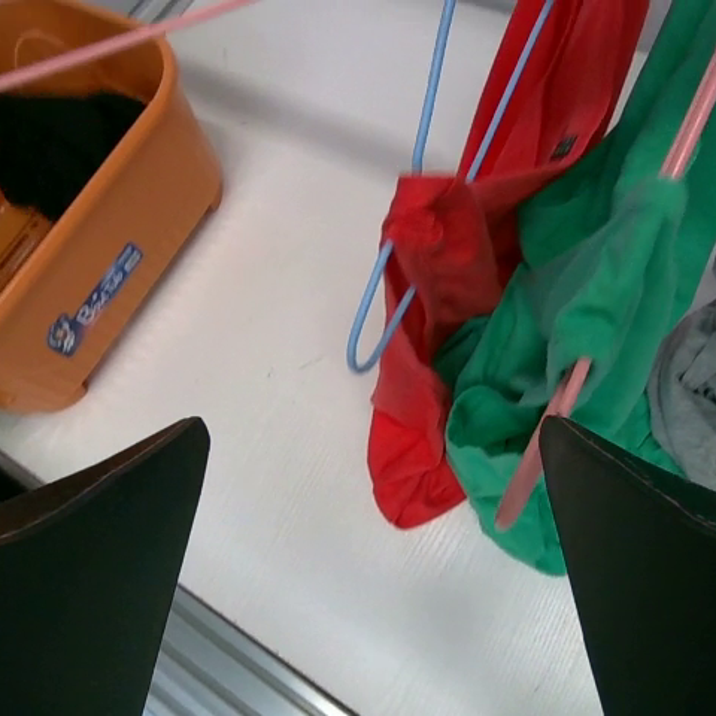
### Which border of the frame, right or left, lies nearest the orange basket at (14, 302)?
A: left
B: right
A: left

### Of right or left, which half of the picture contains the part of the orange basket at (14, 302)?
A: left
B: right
A: left

